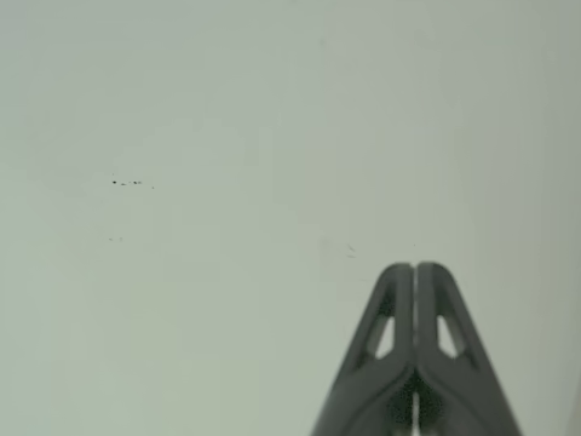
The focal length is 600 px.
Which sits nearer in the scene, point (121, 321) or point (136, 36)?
point (136, 36)

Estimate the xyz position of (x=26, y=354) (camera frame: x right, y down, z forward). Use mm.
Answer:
(-316, 167, 778)

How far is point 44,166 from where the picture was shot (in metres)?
0.642

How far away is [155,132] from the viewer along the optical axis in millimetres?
603

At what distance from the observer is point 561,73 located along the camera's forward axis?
51.3cm

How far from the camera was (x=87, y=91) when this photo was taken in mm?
597

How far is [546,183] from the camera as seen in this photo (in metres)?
0.560

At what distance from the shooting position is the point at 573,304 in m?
0.600

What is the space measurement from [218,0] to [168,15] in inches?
1.81

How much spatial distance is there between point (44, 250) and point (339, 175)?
33.6 cm

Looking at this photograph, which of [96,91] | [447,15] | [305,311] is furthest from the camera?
[305,311]

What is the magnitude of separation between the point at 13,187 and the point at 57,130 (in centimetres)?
8.7

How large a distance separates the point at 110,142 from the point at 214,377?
1.011ft

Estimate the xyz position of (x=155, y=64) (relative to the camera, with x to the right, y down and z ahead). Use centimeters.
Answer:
(-11.9, -13.9, 57.6)

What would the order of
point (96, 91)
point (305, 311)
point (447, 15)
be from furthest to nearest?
point (305, 311) → point (96, 91) → point (447, 15)

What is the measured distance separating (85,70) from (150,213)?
0.148m

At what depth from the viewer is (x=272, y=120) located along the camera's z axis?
0.580m

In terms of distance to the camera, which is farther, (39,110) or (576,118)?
(39,110)

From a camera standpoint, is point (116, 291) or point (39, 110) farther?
point (116, 291)

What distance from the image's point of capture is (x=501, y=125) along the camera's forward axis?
0.546 meters

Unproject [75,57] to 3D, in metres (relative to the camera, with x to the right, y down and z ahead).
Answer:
(-0.190, -0.144, 0.584)

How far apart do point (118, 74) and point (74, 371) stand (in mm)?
390

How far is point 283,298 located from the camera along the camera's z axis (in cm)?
66.7
